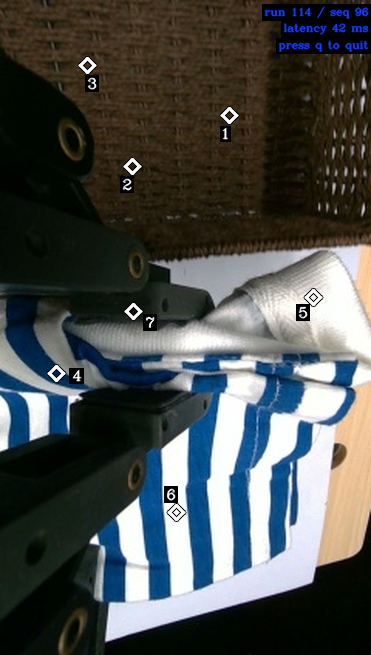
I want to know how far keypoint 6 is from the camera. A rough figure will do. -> Around 5in.
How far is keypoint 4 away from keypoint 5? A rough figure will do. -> Roughly 3in.
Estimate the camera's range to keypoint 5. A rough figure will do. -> Approximately 4in.
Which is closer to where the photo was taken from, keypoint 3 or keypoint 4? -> Keypoint 4 is closer.
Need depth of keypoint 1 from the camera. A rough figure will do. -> The depth is 10in.
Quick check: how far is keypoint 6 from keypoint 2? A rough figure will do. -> Just about 9in.
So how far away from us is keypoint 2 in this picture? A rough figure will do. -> I'd say 10in.
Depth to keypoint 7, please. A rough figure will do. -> The depth is 3in.
